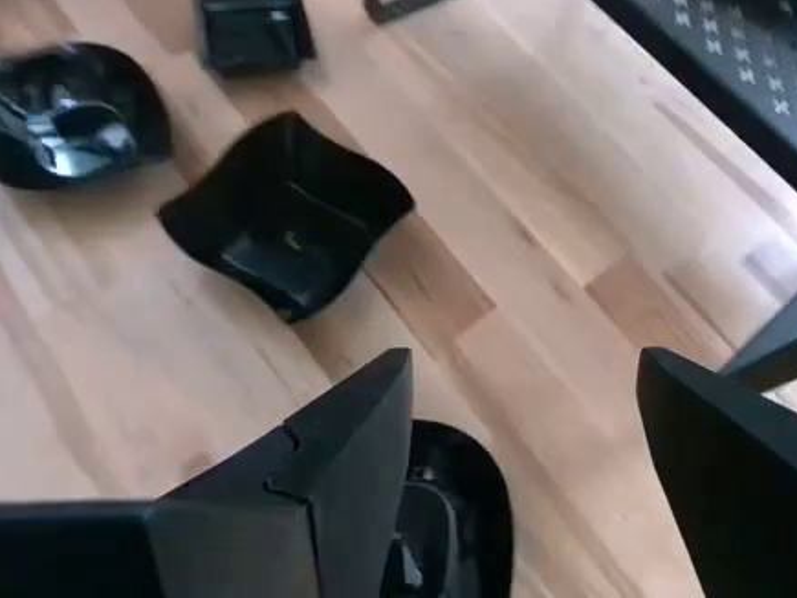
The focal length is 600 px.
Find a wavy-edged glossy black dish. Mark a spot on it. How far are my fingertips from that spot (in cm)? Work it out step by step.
Where the fingertips would meet: at (536, 368), depth: about 10.9 cm
Wavy-edged glossy black dish: at (281, 221), depth: about 30.2 cm
Ahead = object depth - fingertip depth = 30.2 - 10.9 = 19.3 cm
Right of the fingertips: about -11.1 cm
Down from the fingertips: about -4.2 cm
Total distance = sqrt(ahead^2 + right^2 + down^2) = sqrt(19.3^2 + (-11.1)^2 + (-4.2)^2) = 22.7 cm
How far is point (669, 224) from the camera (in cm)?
34.6
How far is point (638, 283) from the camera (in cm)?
32.3
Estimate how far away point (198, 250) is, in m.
0.267
